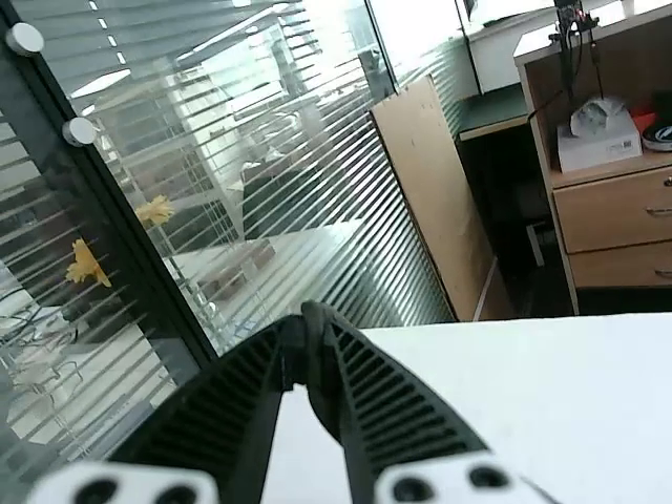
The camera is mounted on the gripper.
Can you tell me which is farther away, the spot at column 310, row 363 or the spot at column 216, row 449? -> the spot at column 310, row 363
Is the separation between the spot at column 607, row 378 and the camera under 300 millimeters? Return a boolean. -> false
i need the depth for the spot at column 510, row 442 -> 468 millimeters
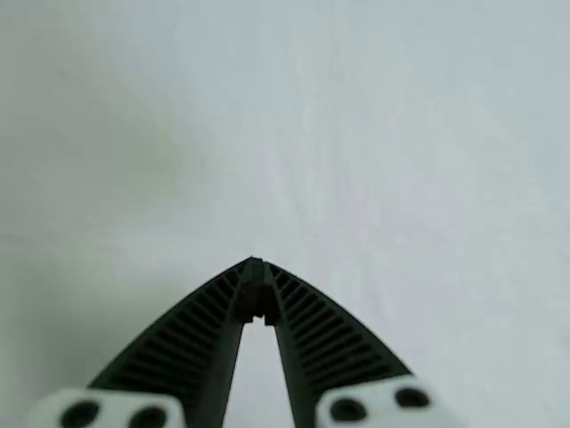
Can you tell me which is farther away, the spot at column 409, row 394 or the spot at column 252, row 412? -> the spot at column 252, row 412
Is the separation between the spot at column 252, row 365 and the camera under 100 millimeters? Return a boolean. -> false
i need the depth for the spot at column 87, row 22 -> 180 millimeters
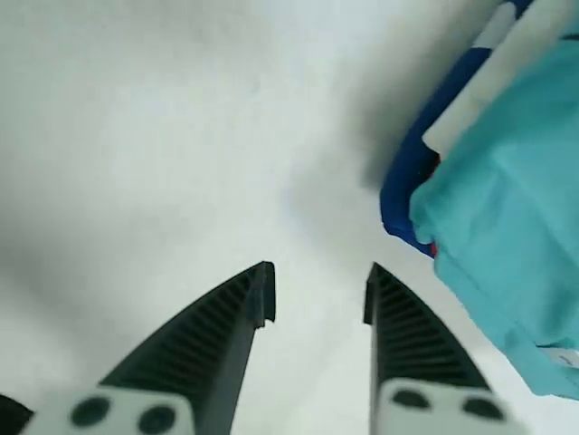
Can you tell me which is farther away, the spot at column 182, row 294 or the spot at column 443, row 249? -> the spot at column 182, row 294
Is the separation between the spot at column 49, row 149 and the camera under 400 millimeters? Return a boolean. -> true
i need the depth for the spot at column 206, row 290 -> 240 millimeters
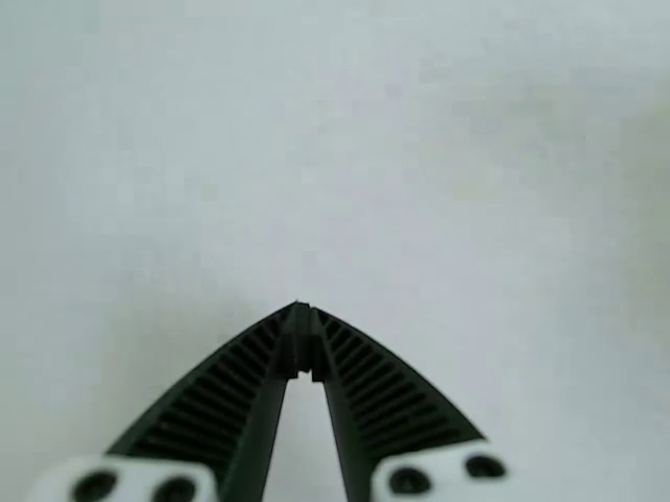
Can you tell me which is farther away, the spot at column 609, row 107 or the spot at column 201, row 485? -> the spot at column 609, row 107
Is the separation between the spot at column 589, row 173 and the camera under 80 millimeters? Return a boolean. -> false
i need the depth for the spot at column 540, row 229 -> 177 millimeters
